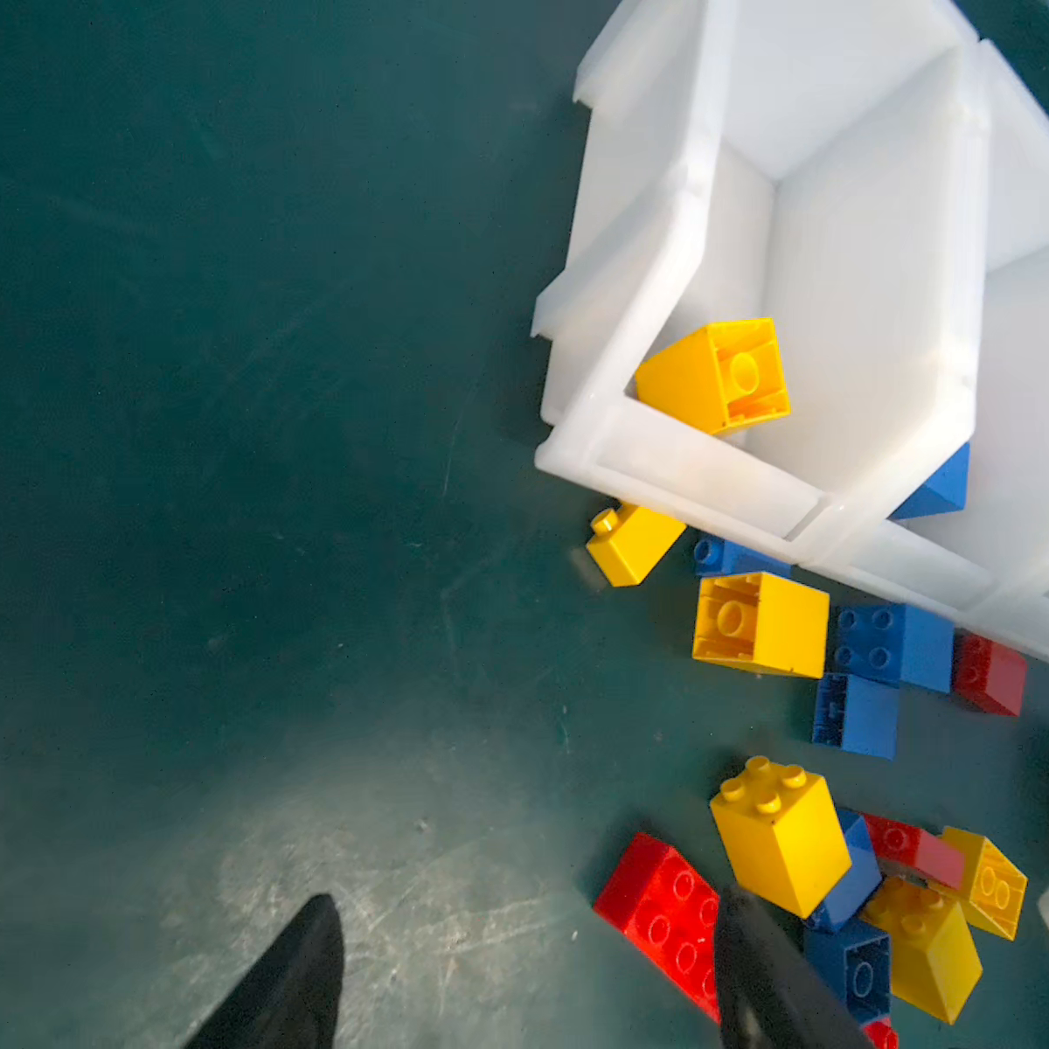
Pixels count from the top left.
1. width of the small studded plastic lego at x=777, y=836? (Use null if it's out of view.)
0.043 m
